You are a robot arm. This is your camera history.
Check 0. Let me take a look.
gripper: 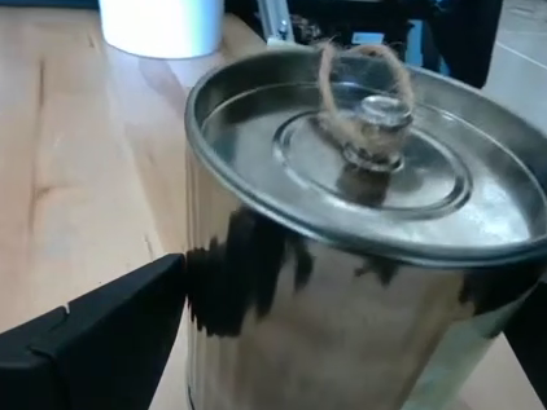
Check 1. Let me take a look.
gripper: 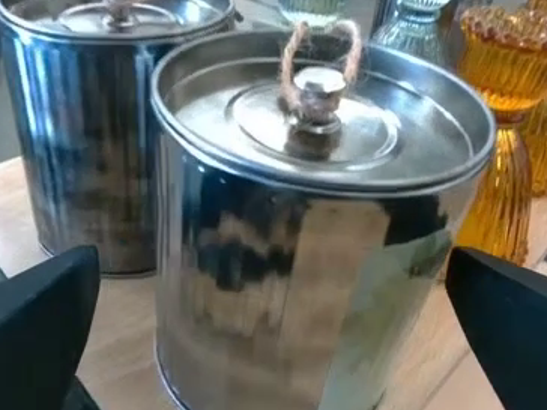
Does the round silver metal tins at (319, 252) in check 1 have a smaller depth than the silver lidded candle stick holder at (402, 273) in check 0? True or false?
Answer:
False.
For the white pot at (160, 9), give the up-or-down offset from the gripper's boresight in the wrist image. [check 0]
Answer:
Up 8.2 cm.
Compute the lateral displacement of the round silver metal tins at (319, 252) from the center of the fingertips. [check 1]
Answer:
Right 0.7 cm.
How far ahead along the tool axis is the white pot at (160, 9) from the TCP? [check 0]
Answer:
23.5 cm.
